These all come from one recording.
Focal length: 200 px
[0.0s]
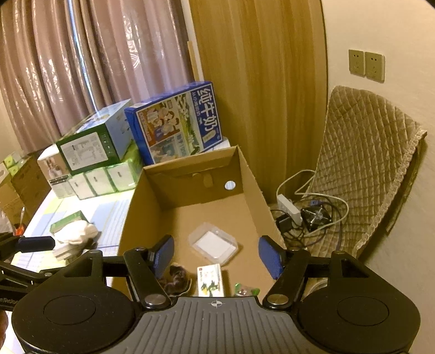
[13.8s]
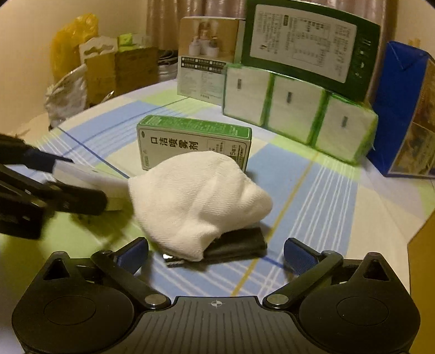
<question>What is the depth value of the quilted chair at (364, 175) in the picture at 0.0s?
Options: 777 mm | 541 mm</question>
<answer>541 mm</answer>
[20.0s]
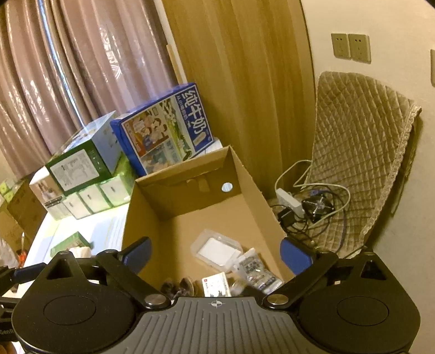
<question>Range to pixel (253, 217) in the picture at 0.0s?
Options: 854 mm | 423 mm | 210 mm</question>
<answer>423 mm</answer>
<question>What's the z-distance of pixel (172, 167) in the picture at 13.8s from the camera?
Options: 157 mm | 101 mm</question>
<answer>157 mm</answer>
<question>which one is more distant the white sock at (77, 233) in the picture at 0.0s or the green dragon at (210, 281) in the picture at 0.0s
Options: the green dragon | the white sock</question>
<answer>the white sock</answer>
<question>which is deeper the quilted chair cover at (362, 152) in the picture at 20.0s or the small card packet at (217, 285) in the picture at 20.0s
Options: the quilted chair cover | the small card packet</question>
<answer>the quilted chair cover</answer>
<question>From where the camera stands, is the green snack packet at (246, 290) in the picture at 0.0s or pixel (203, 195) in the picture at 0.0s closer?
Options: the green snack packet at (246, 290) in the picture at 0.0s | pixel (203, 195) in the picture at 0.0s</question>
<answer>the green snack packet at (246, 290) in the picture at 0.0s</answer>
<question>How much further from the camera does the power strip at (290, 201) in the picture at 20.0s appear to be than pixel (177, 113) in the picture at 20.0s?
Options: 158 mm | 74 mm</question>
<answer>158 mm</answer>
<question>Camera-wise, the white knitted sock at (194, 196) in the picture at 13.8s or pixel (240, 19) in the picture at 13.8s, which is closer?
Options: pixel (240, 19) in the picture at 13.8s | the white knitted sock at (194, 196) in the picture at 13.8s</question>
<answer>the white knitted sock at (194, 196) in the picture at 13.8s</answer>
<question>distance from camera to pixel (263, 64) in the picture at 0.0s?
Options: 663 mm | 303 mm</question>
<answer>663 mm</answer>
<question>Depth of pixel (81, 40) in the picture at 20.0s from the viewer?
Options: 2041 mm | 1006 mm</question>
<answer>1006 mm</answer>
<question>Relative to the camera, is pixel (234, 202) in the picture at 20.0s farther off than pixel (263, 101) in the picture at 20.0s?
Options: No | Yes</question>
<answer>No</answer>
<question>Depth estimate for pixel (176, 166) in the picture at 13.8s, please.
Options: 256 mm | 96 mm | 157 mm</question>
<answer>157 mm</answer>
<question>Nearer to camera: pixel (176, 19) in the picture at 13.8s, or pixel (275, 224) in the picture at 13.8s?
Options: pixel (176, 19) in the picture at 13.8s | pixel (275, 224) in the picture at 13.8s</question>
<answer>pixel (275, 224) in the picture at 13.8s</answer>
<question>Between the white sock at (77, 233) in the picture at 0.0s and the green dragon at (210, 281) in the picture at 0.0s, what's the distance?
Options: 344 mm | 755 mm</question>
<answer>344 mm</answer>
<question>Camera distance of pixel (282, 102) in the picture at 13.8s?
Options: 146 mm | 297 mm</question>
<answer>297 mm</answer>
